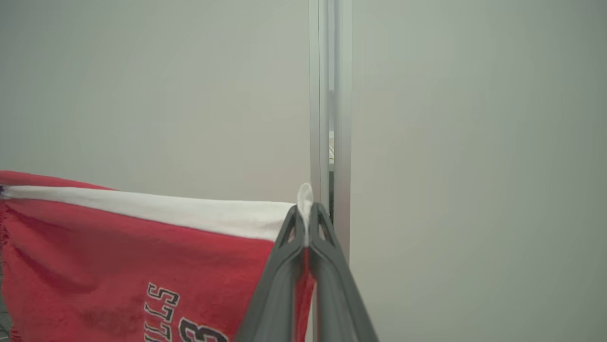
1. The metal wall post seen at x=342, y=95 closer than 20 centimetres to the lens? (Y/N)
N.
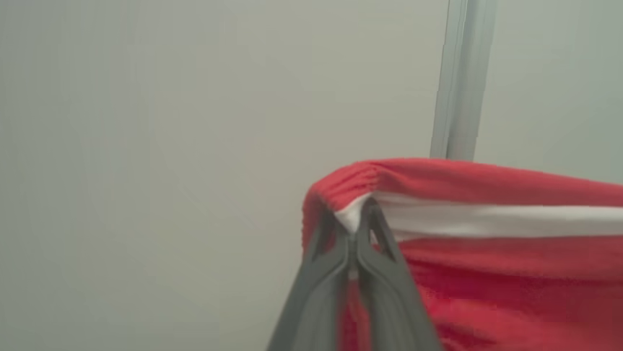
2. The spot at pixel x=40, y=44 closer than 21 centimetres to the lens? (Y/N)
N.
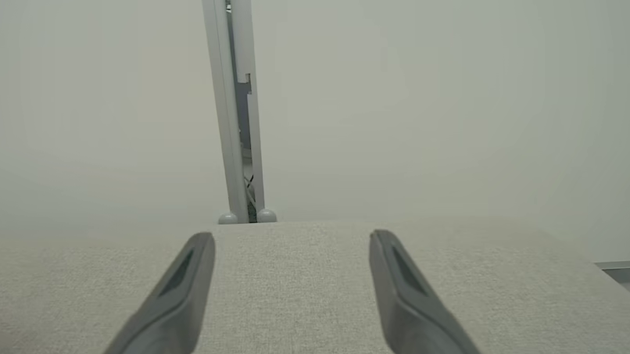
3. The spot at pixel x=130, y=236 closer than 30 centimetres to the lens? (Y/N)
N.
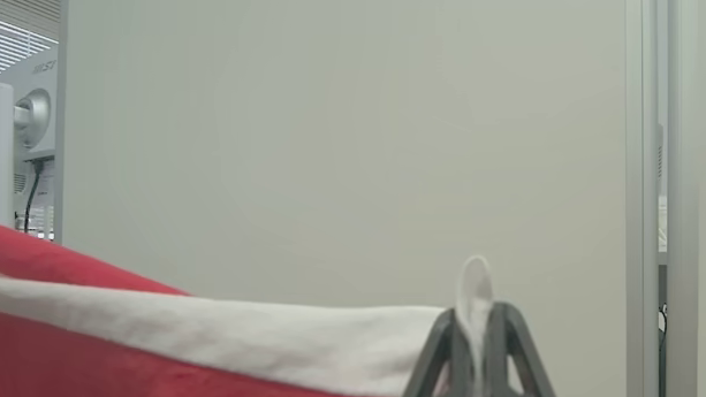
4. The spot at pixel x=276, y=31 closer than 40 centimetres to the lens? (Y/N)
N.
